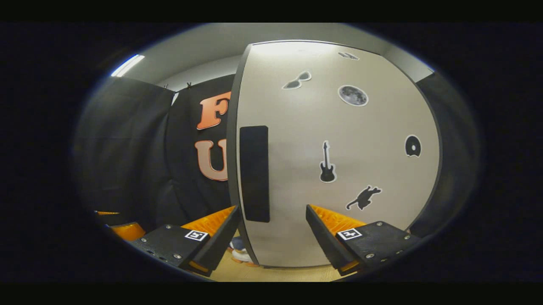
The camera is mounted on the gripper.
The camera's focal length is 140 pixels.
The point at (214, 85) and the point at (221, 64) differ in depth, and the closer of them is the point at (214, 85).
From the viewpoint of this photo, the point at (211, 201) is 745 mm away.
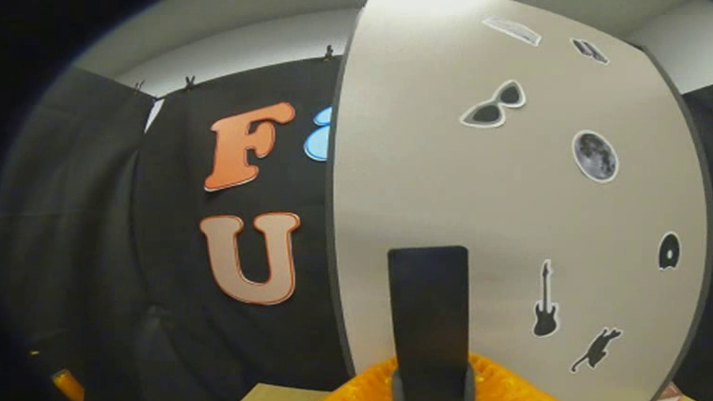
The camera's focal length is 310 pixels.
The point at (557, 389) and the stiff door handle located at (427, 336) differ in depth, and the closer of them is the stiff door handle located at (427, 336).
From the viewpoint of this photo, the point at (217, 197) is 832 mm away.
